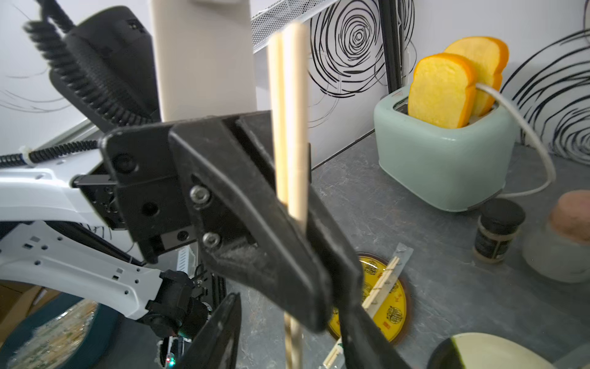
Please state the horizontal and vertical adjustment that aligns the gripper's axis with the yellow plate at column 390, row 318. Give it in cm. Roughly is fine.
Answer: 16 cm right / 23 cm down
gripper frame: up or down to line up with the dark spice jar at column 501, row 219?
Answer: down
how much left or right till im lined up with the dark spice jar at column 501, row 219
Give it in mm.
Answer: 264 mm right
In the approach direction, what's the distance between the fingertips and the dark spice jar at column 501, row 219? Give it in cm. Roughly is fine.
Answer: about 15 cm
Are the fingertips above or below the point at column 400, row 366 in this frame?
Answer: above
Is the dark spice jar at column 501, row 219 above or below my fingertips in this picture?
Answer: above
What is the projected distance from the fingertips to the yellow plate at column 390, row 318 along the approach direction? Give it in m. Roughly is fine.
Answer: about 0.14 m
